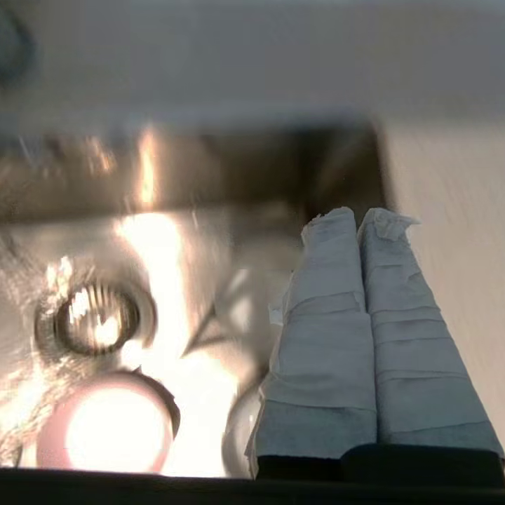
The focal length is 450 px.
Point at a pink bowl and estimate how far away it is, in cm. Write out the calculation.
Position in the image: (103, 428)
Edges: (49, 418), (178, 424)
Size in the image = √((178 − 49)² + (424 − 418)²) = 129 px
True size ≈ 13.4 cm
Depth = focal length × true size ÷ size in the image = 450 × 13.4 ÷ 129 = 46.7 cm
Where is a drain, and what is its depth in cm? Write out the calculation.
Position in the image: (96, 318)
Edges: (56, 337), (135, 301)
Size in the image = √((135 − 56)² + (337 − 301)²) = 87 px
True size ≈ 9.0 cm
Depth = focal length × true size ÷ size in the image = 450 × 9.0 ÷ 87 = 46.6 cm
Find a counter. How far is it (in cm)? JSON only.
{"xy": [492, 316], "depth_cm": 35.0}
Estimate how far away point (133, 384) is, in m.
0.497
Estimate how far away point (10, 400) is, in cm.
47.2
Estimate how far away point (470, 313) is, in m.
0.346
